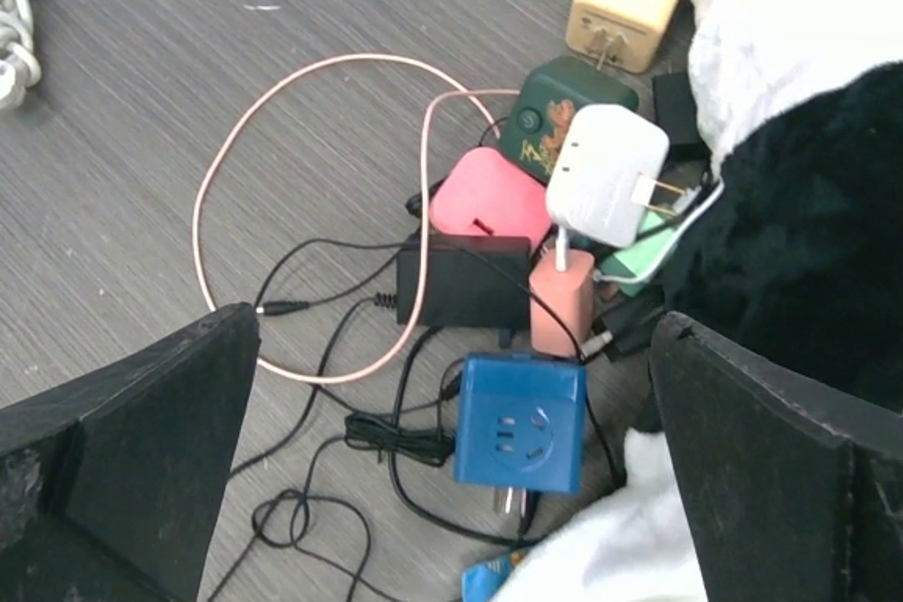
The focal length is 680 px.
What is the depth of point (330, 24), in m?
0.458
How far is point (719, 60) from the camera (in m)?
0.352
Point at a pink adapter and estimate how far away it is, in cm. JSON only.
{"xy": [489, 204], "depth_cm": 38.7}
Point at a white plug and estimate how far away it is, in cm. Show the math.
Pixel: (617, 147)
Edges: (584, 233), (629, 110)
Apparent span = √((629 - 584)² + (233 - 110)²) = 131 px
True span ≈ 6.5 cm
Depth = focal length × true span / apparent span = 680 × 6.5 / 131 = 33.7 cm
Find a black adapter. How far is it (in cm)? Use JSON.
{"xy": [479, 266], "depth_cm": 35.4}
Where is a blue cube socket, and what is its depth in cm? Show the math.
Pixel: (525, 391)
Edges: (515, 486), (528, 354)
Apparent span = √((528 - 515)² + (486 - 354)²) = 133 px
True span ≈ 6.1 cm
Depth = focal length × true span / apparent span = 680 × 6.1 / 133 = 31.2 cm
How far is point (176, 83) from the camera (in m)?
0.447
